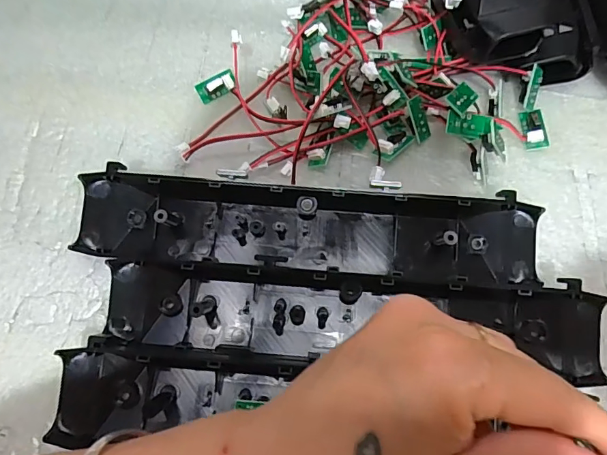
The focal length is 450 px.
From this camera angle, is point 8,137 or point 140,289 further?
point 8,137

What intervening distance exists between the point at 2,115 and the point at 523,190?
0.356m

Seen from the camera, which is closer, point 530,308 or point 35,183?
point 530,308

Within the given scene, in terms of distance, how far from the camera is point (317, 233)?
0.913ft

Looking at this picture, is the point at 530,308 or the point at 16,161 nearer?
the point at 530,308

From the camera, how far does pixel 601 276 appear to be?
269 millimetres

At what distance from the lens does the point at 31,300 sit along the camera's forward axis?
0.877 feet

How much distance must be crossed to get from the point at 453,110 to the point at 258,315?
6.70 inches

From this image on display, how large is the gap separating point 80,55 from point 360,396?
0.323 metres

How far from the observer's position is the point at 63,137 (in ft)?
1.007

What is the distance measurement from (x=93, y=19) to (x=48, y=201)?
15.3 cm

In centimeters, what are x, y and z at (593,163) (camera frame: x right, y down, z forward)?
(19.3, -4.3, 29.7)

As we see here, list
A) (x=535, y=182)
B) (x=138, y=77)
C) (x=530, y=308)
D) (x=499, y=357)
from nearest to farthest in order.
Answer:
(x=499, y=357) → (x=530, y=308) → (x=535, y=182) → (x=138, y=77)

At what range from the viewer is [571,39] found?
0.967 feet

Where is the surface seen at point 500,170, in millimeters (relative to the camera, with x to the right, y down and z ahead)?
(131, -38, 297)

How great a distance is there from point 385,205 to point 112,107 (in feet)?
0.667

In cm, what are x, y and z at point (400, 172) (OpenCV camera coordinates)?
(6.4, -3.6, 29.5)

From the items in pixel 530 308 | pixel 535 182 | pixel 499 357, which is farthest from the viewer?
pixel 535 182

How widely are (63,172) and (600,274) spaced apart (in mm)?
346

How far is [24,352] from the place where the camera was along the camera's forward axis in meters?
0.256

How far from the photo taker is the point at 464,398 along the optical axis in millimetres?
122

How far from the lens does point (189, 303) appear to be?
0.851ft

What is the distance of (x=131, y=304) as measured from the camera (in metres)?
0.259
